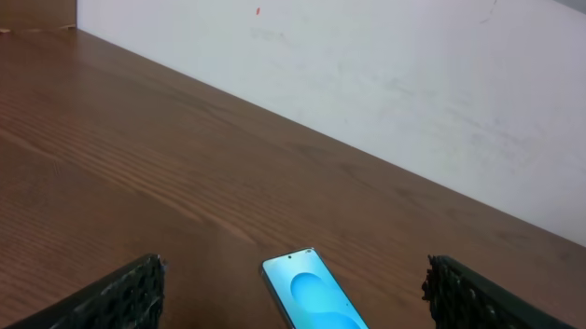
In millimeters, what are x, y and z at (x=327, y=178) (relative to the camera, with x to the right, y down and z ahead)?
(56, 22, 484)

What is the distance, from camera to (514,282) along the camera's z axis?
0.43 metres

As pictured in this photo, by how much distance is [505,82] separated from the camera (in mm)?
524

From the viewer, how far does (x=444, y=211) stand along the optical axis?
54.0cm

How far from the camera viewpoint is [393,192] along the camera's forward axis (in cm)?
52.6

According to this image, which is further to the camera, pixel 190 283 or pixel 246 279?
pixel 246 279

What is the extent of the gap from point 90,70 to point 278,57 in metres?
0.32

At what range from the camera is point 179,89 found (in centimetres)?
55.1

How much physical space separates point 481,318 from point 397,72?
541mm

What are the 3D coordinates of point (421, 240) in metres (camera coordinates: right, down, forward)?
(0.185, 0.111, 0.436)

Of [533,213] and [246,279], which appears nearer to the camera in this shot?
[246,279]

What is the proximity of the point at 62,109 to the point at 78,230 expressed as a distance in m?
0.21

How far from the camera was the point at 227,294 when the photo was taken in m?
0.26

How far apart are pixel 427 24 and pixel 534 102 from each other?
239 millimetres

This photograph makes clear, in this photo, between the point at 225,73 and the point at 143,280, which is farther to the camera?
the point at 225,73

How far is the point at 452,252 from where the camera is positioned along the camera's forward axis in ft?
1.45

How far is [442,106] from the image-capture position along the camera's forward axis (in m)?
0.56

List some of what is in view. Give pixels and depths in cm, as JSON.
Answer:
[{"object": "phone", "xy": [316, 297], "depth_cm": 28.1}, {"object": "white wall", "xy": [367, 81], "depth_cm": 56.5}]
